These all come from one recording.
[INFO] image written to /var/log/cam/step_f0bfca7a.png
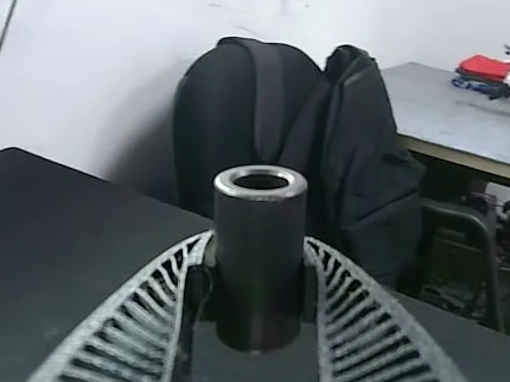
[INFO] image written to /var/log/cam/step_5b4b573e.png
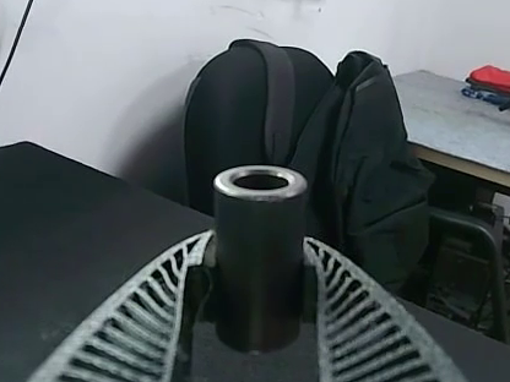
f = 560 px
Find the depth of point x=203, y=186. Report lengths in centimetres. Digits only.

76.0

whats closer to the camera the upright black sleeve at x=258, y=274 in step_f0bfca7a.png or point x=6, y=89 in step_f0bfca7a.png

upright black sleeve at x=258, y=274 in step_f0bfca7a.png

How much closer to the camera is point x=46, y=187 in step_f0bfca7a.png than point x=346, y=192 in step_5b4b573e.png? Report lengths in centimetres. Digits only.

30.7

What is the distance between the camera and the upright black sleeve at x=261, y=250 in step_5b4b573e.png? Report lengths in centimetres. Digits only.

11.9

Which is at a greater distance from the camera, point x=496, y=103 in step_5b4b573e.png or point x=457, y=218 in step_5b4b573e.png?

point x=496, y=103 in step_5b4b573e.png

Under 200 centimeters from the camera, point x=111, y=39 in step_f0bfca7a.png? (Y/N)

Y.

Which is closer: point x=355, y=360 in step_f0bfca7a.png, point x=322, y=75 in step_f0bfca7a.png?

point x=355, y=360 in step_f0bfca7a.png

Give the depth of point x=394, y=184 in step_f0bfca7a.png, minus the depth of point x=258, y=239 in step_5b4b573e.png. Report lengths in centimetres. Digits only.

83.5

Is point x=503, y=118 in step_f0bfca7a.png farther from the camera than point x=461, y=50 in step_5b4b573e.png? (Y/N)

N.

